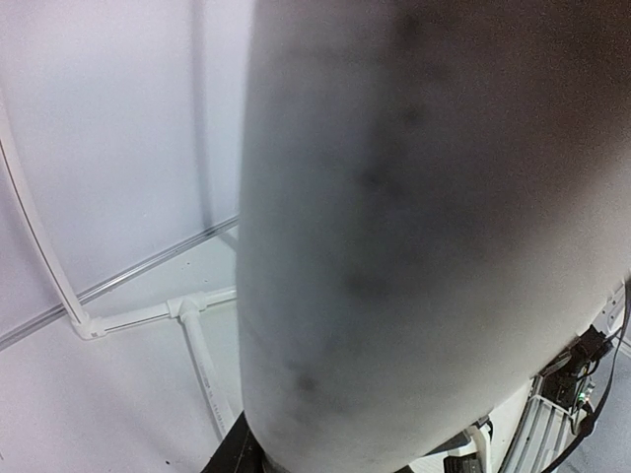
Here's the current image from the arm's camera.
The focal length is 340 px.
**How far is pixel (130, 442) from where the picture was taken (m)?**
0.349 meters

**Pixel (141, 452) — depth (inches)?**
13.4 inches

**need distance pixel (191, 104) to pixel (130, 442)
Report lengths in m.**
0.569 meters

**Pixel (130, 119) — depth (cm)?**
49.2 centimeters

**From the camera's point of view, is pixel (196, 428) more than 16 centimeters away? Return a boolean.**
true

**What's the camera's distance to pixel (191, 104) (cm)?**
57.2 centimeters

